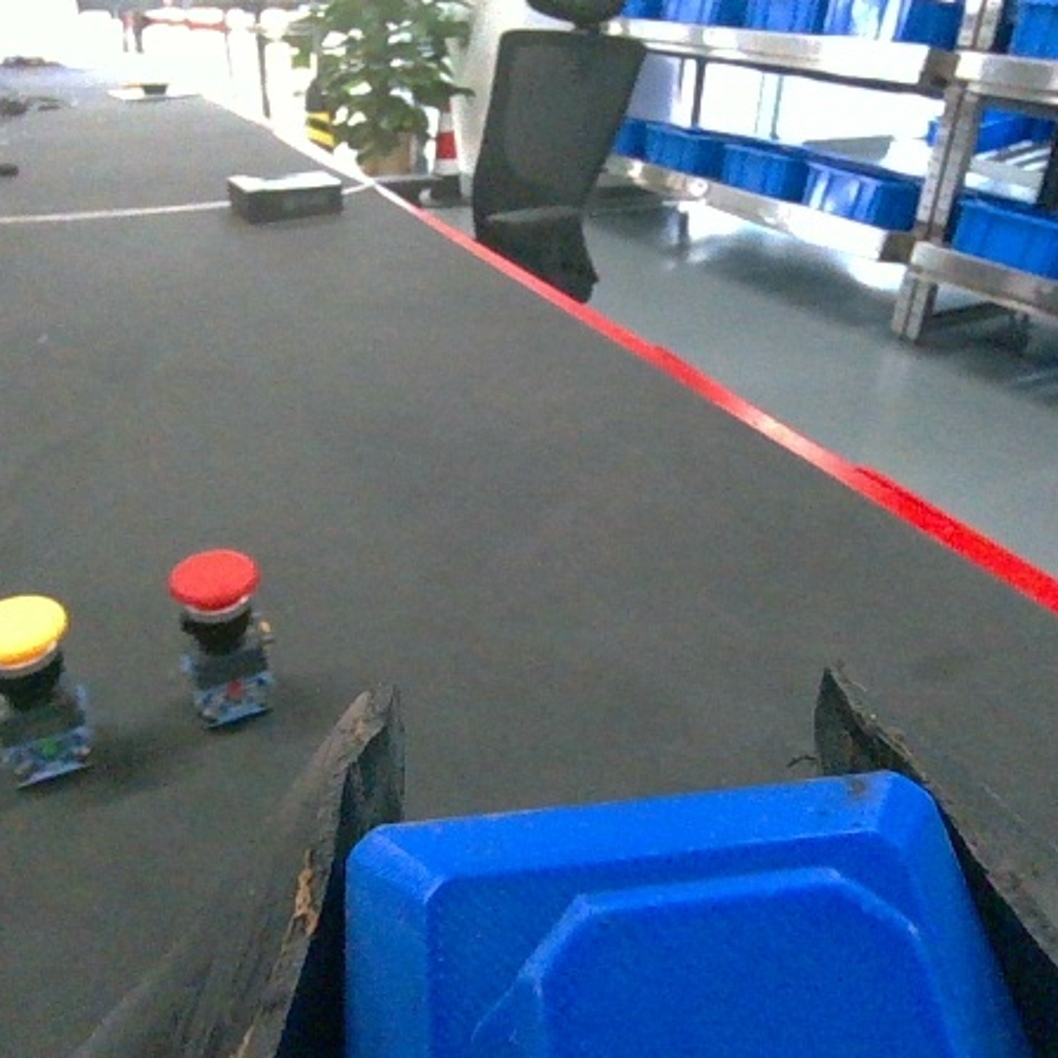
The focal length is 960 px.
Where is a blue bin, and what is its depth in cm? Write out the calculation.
Pixel: (692, 929)
Endpoints: (346, 914), (976, 914)
Size in pixels = 976 - 346 = 630 px
Actual size ≈ 4.4 cm
Distance = focal length * actual size / size in pixels = 960 * 4.4 / 630 = 6.7 cm
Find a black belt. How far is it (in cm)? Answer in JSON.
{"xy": [524, 514], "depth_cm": 63.6}
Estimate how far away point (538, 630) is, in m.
0.524
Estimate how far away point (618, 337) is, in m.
0.943
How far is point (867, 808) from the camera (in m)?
0.071
